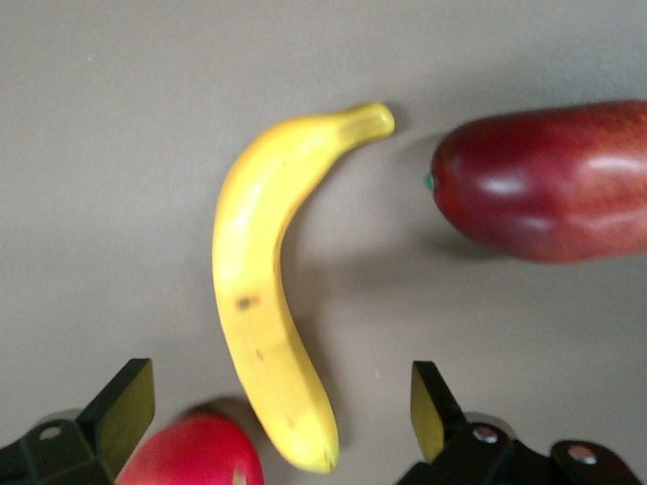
Find the offset of the banana at (x=261, y=282) from the fingertip point, expressed in the gripper frame. Answer in inches.

0.5 to the left / 1.1 up / 1.8 forward

